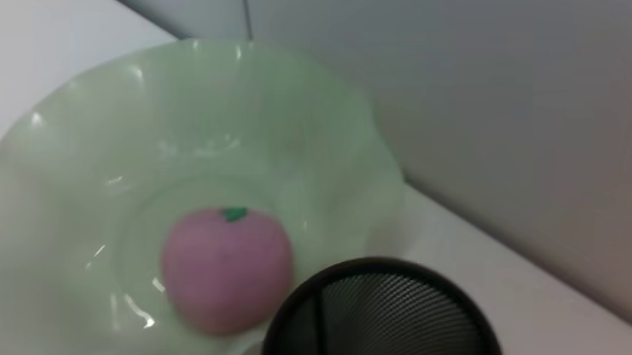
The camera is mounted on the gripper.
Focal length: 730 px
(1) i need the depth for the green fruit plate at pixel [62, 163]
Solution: About 40.9 cm from the camera.
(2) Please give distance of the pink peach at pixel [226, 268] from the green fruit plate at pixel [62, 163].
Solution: 12.9 cm or so.
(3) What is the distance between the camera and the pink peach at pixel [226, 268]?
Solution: That's 33.8 cm.
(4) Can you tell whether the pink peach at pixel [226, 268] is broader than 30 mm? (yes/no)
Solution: yes
